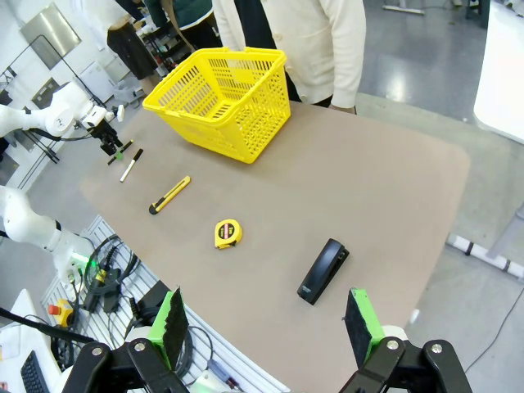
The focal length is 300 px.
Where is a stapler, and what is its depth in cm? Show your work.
Position in the image: (323, 271)
Endpoints: (303, 299), (341, 243)
Apparent size = sqrt((341 - 303)^2 + (299 - 243)^2) = 68 px
Actual size: about 11.5 cm
Distance = focal length * actual size / apparent size = 300 * 11.5 / 68 = 50.7 cm
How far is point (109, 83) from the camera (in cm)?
370.8
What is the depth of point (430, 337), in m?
1.11
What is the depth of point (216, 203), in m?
0.71
